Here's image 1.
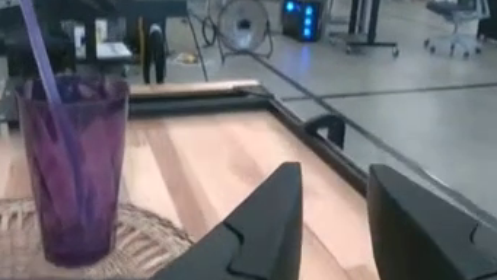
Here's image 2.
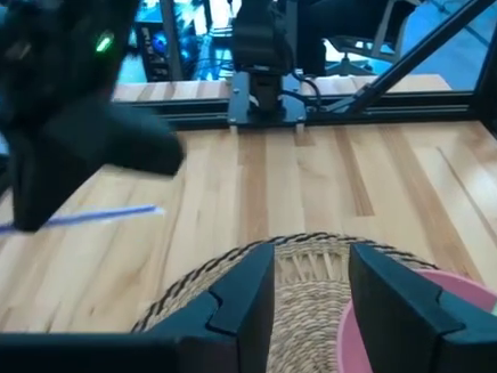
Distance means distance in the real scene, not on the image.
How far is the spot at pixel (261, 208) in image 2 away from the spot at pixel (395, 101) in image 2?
0.342 m

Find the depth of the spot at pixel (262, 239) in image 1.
0.070 m

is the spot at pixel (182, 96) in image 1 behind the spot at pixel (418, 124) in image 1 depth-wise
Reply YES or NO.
NO

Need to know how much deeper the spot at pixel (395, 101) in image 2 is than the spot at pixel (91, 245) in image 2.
0.187 m

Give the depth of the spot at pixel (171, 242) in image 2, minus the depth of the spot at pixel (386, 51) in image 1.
-4.722 m

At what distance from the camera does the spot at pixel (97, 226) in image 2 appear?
0.477 m

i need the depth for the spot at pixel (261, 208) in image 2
0.478 m

